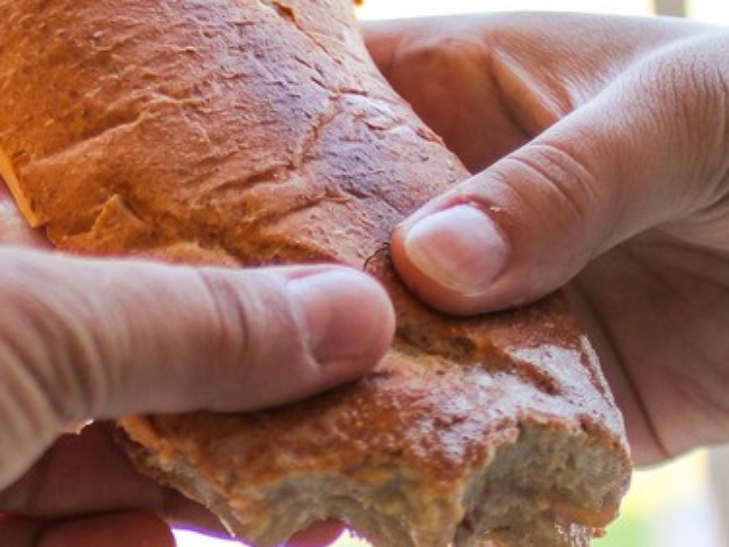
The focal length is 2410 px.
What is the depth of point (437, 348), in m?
0.408
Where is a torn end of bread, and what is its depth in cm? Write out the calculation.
Pixel: (415, 462)
Edges: (132, 454), (625, 466)
Apparent size = √((625 − 132)² + (466 − 454)²) = 493 px
Real size ≈ 7.9 cm
Depth = focal length × real size ÷ apparent size = 2410 × 7.9 ÷ 493 = 38.6 cm
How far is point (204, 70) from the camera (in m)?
0.431
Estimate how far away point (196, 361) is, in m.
0.374
